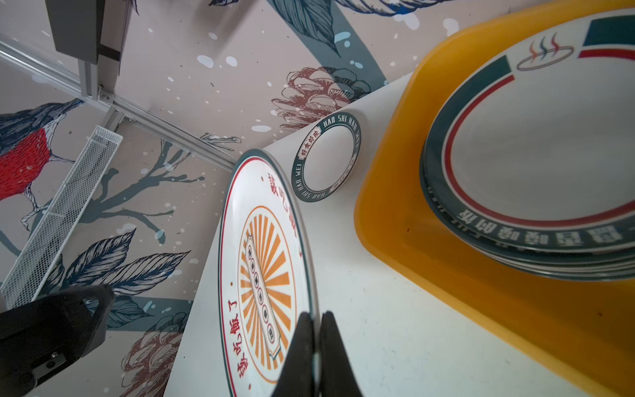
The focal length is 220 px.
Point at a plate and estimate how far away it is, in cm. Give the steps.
Pixel: (528, 160)
Edges: (528, 38), (528, 249)
Apparent size = 249 - 38 = 211 px
Actual size ≈ 17.8 cm
Distance from the camera = focal length × actual size / apparent size = 220 × 17.8 / 211 = 18.6 cm
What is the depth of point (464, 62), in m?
0.251
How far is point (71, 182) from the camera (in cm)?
53.2
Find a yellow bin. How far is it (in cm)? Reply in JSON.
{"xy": [567, 323], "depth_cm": 16.6}
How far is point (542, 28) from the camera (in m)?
0.195
